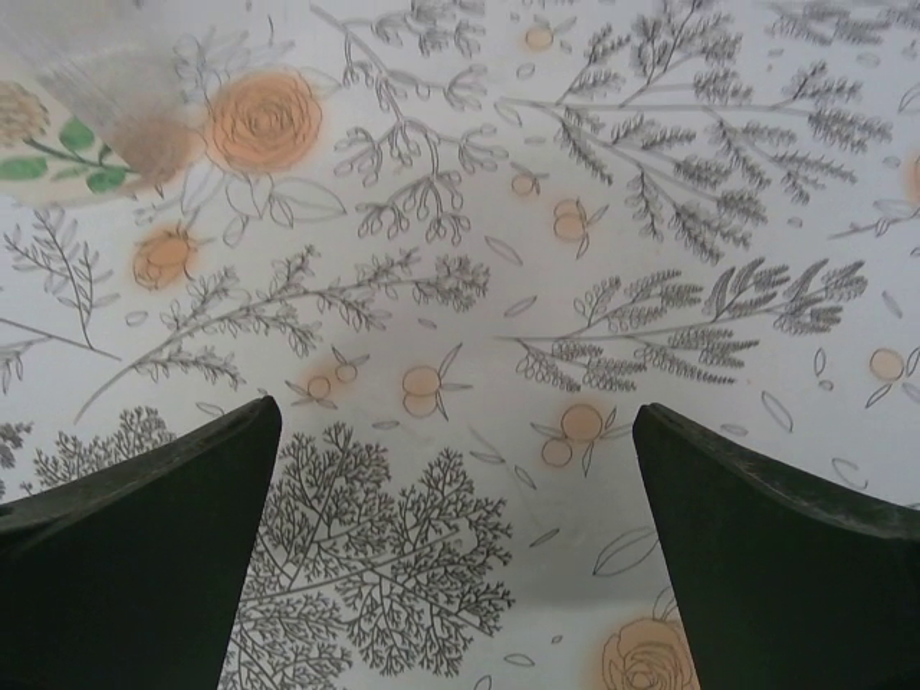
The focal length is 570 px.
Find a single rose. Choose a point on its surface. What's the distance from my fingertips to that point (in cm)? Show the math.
Where the fingertips would meet: at (456, 415), depth ≈ 14.9 cm
Single rose: at (260, 121), depth ≈ 18.8 cm
Forward = object depth - fingertip depth = 18.8 - 14.9 = 3.9 cm
Right of the fingertips ≈ -6.6 cm
Down from the fingertips ≈ -9.3 cm
Distance = sqrt(forward^2 + right^2 + down^2) = sqrt(3.9^2 + (-6.6)^2 + (-9.3)^2) = 12.1 cm
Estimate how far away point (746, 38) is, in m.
0.188
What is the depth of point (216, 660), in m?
0.113
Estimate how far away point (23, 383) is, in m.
0.172
